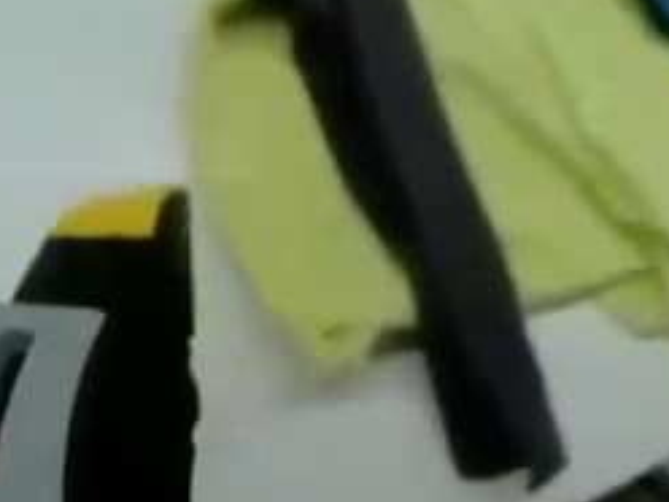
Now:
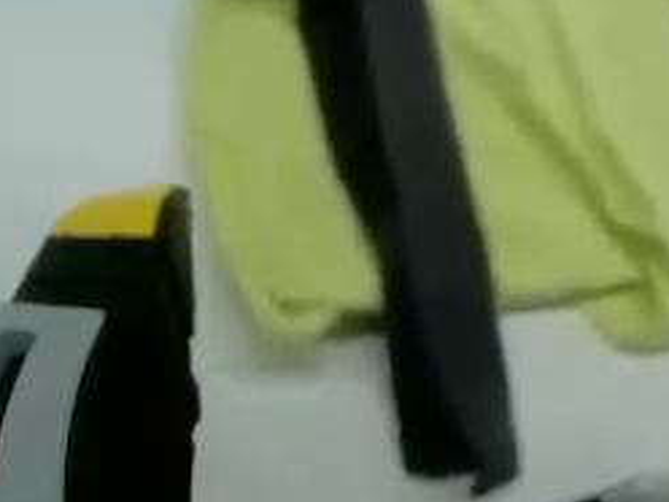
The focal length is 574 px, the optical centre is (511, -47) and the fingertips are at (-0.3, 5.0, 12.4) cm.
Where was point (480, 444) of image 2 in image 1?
[527, 441]
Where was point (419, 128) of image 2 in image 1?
[425, 149]
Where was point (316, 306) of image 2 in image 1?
[356, 328]
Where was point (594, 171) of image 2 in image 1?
[593, 174]
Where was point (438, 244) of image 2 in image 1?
[460, 259]
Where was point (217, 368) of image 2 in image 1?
[272, 396]
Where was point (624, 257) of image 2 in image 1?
[632, 251]
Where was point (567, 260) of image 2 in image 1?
[580, 260]
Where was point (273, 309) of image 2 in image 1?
[316, 335]
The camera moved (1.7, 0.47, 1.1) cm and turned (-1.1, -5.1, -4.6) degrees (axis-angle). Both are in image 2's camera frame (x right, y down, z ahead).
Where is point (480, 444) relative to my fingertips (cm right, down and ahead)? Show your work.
Match in image 1: (527, 441)
Lens distortion: large, but it has little effect on this depth
Corrected for the turn = (527, 441) rotated by (1.1, 5.1, 4.6) degrees = (539, 426)
Shift in x = 539 − 480 = 59 px
Pixels from centre = 539 − 511 = 28 px
Depth = (focal length × move right − pixels from centre × move ahead) / shift = (574 × 1.7 − 28 × 1.1) / 59 = (975.8 − 30.8) / 59 = 945 / 59 = 16.0 cm
Right of the camera ≈ -1.2 cm
Down from the camera ≈ 18.9 cm
From the fingertips = (right, down, depth) − fingertips = (-1.2, 18.9, 16.0) − (-0.3, 5.0, 12.4) = (-0.9, 13.9, 3.6) cm
Between the fingers? no
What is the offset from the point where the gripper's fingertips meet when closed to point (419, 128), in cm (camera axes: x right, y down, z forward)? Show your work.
Match in image 1: (425, 149)
Lens distortion: small
Corrected for the turn = (425, 149) rotated by (1.1, 5.1, 4.6) degrees = (462, 129)
Shift in x = 462 − 419 = 43 px
Pixels from centre = 462 − 511 = -49 px
Depth = (focal length × move right − pixels from centre × move ahead) / shift = (574 × 1.7 − (-49) × 1.1) / 43 = (975.8 − (-53.9)) / 43 = 1029.7 / 43 = 23.9 cm
Right of the camera ≈ -4.0 cm
Down from the camera ≈ 7.6 cm
From the fingertips = (right, down, depth) − fingertips = (-4.0, 7.6, 23.9) − (-0.3, 5.0, 12.4) = (-3.7, 2.6, 11.5) cm
Between the fingers? no
